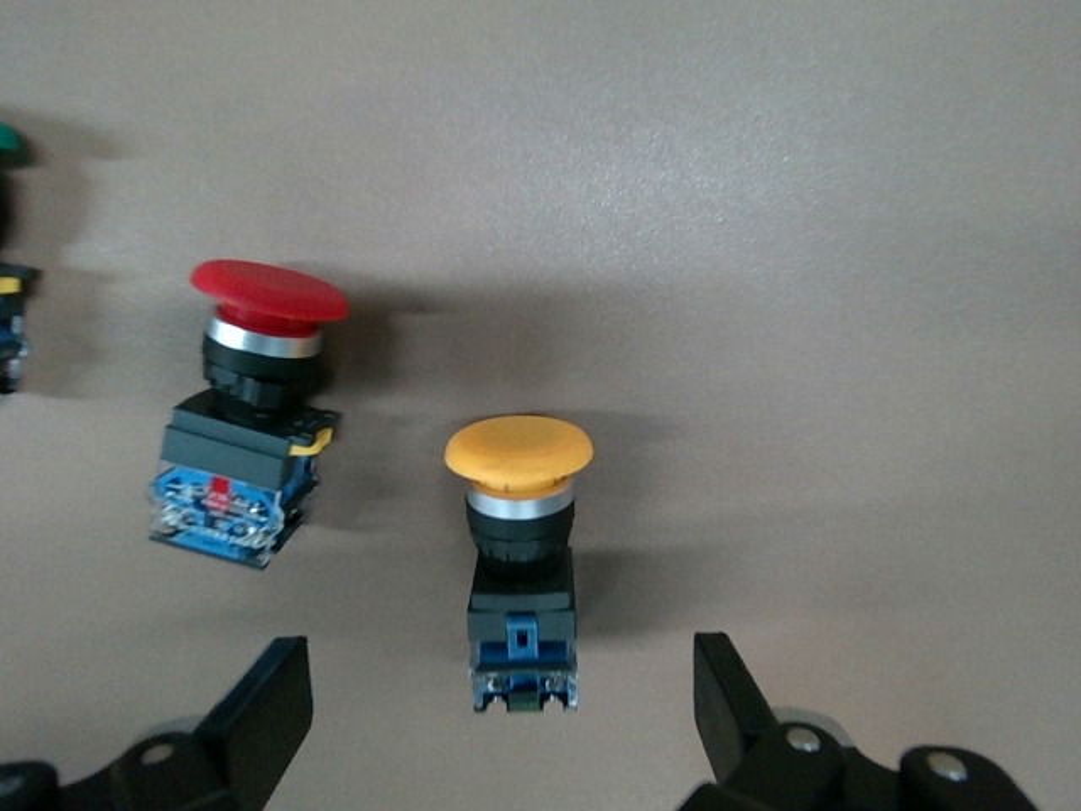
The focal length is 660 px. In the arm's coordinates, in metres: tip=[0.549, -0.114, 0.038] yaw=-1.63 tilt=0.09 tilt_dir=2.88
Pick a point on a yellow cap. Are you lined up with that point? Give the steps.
Yellow cap: pixel (516, 457)
Going straight down, the gripper lands at: (504, 621)
Error right in the image ~ 0.003 m
Error up in the image ~ 0.045 m
Image right, in the arm's axes = (cos(yaw), sin(yaw)) = (cos(-1.63), sin(-1.63)) = (-0.059, -0.998)
Image up, in the arm's axes = (-sin(yaw), cos(yaw)) = (0.998, -0.059)
Move = error right * image right + error up * image up = 0.003 * (-0.059, -0.998) + 0.045 * (0.998, -0.059) = (0.045, -0.006) m
Target = tip + move = (0.549, -0.114) + (0.045, -0.006) = (0.594, -0.120) m
Distance to move = sqrt(0.045**2 + (-0.006)**2) = 0.045 m
Lined up (within 0.02 m)? 0.045 >= 0.02, so no
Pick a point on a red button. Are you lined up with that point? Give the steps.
Red button: pixel (267, 299)
Going straight down, the gripper lands at: (504, 621)
Error right in the image ~ -0.057 m
Error up in the image ~ 0.086 m
Image right, in the arm's axes = (cos(yaw), sin(yaw)) = (cos(-1.63), sin(-1.63)) = (-0.059, -0.998)
Image up, in the arm's axes = (-sin(yaw), cos(yaw)) = (0.998, -0.059)
Move = error right * image right + error up * image up = -0.057 * (-0.059, -0.998) + 0.086 * (0.998, -0.059) = (0.089, 0.052) m
Target = tip + move = (0.549, -0.114) + (0.089, 0.052) = (0.638, -0.062) m
Distance to move = sqrt(0.089**2 + 0.052**2) = 0.103 m
Lined up (within 0.02 m)? 0.103 >= 0.02, so no
